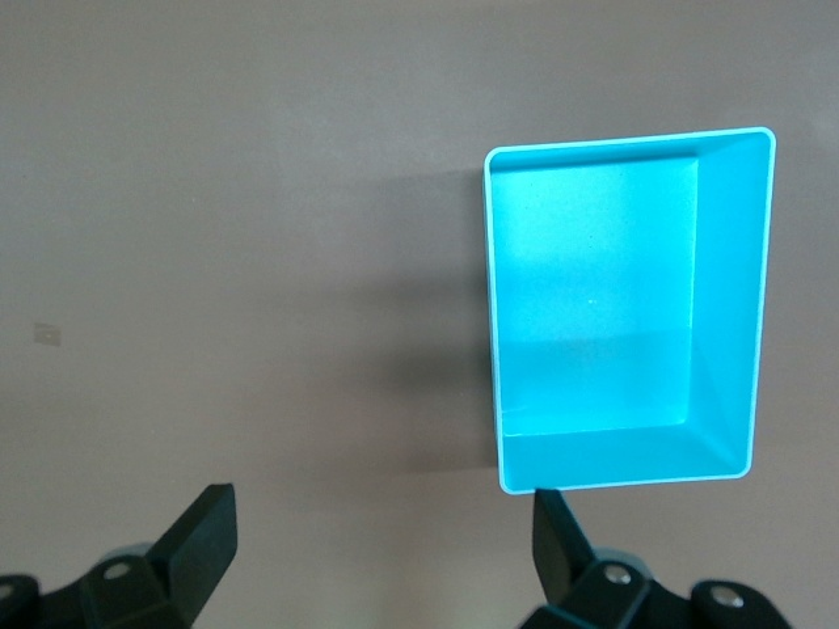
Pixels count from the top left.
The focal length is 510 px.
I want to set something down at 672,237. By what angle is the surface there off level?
0 degrees

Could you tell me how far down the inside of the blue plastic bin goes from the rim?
9.8 cm

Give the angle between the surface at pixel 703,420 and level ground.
87 degrees

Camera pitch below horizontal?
78 degrees

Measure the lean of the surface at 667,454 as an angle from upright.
2 degrees

